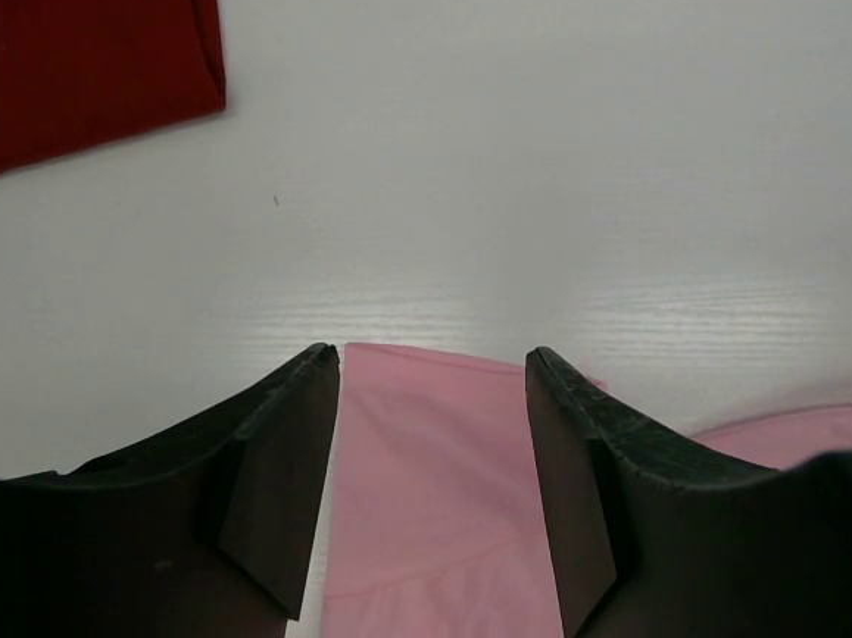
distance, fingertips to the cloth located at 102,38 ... 30.1 centimeters
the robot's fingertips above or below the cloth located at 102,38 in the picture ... below
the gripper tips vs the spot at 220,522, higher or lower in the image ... higher
